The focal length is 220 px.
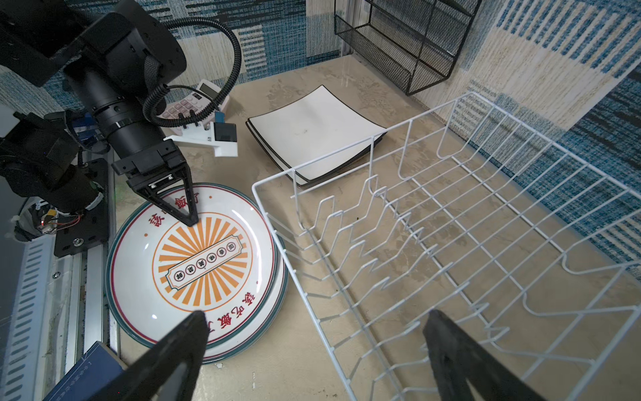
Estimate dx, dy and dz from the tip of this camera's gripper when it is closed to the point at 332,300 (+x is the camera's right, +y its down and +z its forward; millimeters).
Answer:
(23, 90, 237)

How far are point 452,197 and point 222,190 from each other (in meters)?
0.415

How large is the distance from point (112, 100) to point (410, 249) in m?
0.442

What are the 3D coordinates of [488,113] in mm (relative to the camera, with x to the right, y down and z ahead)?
(365, -168, 480)

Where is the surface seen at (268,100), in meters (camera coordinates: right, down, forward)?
(-0.131, -0.244, 0.604)

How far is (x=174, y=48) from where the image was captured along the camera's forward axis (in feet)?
0.845

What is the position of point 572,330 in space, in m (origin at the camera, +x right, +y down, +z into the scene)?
(0.357, 0.174, 0.314)

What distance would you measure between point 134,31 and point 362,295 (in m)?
0.395

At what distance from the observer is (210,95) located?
1.830ft

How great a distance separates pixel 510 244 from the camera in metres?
0.381

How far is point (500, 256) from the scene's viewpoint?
0.372 meters

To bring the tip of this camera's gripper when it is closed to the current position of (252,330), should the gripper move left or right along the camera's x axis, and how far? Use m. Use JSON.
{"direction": "left", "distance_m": 0.080}

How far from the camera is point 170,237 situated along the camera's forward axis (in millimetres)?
321

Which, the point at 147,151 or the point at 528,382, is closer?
the point at 147,151

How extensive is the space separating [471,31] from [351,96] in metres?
0.283

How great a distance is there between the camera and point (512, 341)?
1.004ft

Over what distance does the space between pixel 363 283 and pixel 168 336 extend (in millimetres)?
304

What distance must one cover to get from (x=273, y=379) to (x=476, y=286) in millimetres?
316

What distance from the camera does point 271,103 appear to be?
59.9 cm

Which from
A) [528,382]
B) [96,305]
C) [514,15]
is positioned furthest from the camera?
[514,15]

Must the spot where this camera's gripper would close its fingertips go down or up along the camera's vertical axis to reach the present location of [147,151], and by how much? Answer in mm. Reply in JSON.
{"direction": "up", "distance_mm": 100}

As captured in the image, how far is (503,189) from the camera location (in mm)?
448

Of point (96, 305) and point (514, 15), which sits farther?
point (514, 15)

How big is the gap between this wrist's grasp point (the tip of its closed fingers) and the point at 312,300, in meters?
0.253

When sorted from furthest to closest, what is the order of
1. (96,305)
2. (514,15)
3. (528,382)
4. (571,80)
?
(514,15)
(571,80)
(96,305)
(528,382)

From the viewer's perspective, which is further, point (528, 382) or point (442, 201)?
point (442, 201)

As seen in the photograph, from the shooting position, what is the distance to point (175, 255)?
31.9 cm
